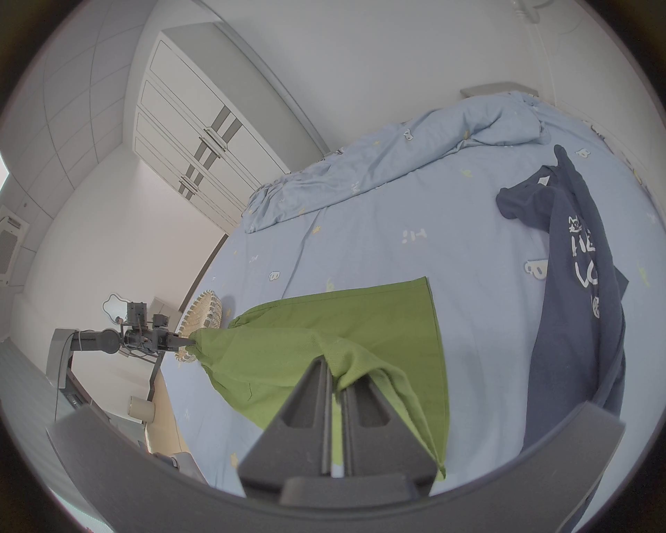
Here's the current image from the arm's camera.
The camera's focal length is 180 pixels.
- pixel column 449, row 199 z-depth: 33.3 centimetres
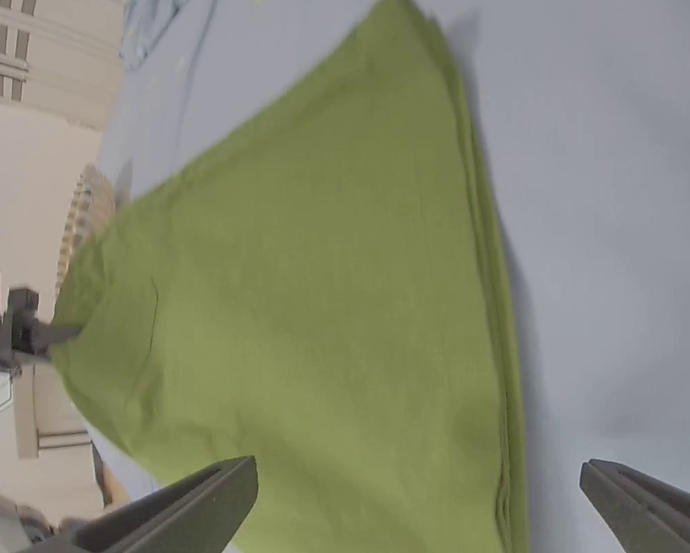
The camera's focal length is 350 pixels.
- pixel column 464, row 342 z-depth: 10.8 centimetres
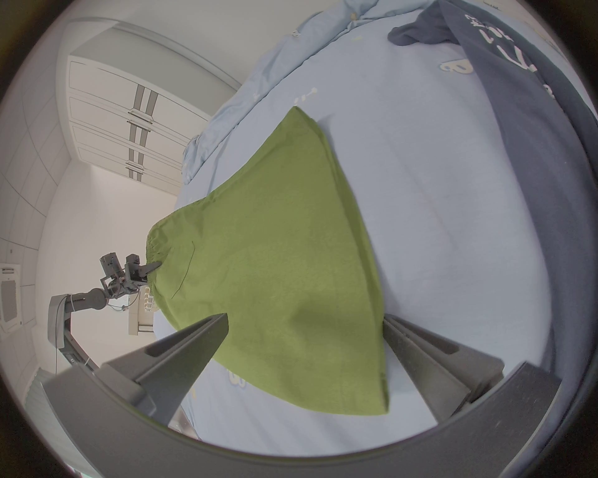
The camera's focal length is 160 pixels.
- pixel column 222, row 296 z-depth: 16.6 centimetres
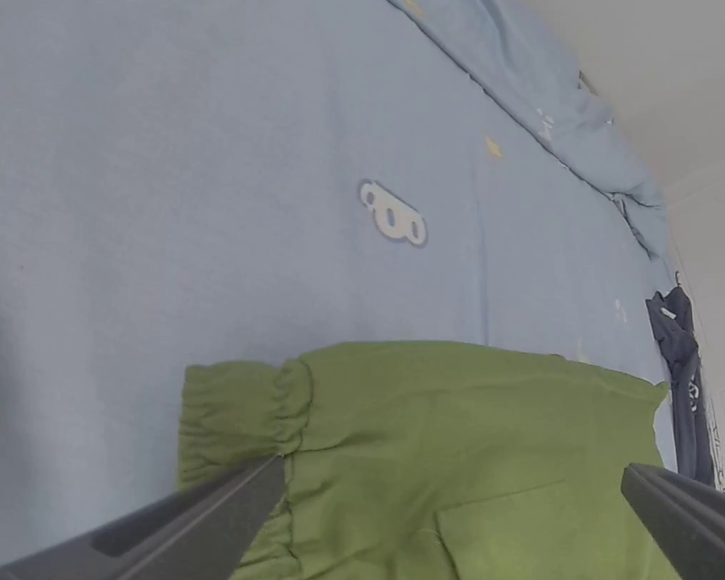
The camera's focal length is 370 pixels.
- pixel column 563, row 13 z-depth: 104.9 centimetres
